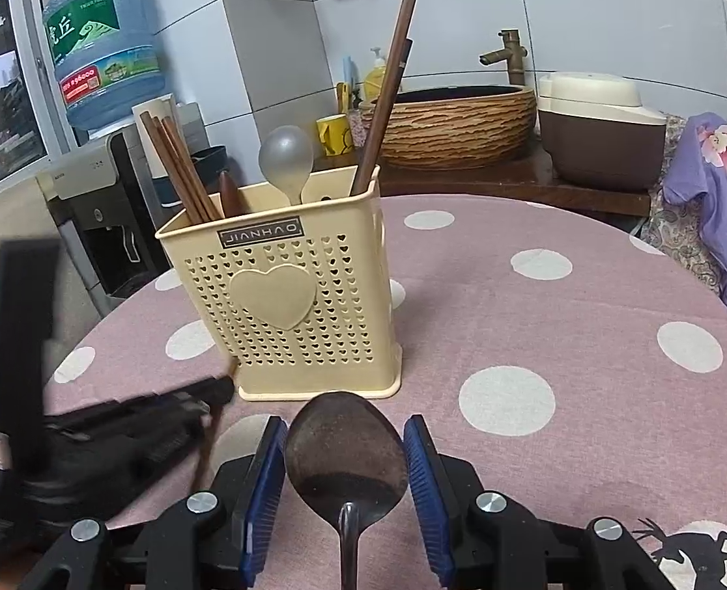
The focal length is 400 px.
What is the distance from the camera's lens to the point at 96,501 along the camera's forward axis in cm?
9.2

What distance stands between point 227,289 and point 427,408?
159mm

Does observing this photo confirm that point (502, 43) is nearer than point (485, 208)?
No

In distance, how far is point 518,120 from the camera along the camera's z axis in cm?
66.4

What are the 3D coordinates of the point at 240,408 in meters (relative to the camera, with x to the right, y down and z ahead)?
(-0.099, 0.090, 0.303)

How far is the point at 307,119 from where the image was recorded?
1.000m

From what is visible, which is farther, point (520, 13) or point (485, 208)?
point (520, 13)

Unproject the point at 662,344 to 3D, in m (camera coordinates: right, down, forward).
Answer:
(0.256, 0.036, 0.271)

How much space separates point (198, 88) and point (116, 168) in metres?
0.302

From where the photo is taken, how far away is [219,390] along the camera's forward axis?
21.6 cm

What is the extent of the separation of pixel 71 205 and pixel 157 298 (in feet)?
1.930

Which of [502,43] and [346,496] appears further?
[502,43]

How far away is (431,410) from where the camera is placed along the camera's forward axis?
0.887 feet

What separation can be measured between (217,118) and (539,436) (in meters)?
0.928

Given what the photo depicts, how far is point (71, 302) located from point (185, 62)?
2.268 feet

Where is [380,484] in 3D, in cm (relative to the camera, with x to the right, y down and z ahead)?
(0.5, 5.1, 10.0)

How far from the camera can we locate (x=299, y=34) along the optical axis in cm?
92.1

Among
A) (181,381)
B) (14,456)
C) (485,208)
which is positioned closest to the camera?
(14,456)

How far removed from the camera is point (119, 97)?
2.248 ft

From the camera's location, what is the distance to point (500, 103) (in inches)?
24.79

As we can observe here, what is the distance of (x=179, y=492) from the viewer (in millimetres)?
236

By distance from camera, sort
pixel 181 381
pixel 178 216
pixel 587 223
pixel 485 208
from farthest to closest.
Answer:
pixel 485 208
pixel 587 223
pixel 181 381
pixel 178 216

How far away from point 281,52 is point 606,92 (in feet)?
2.500
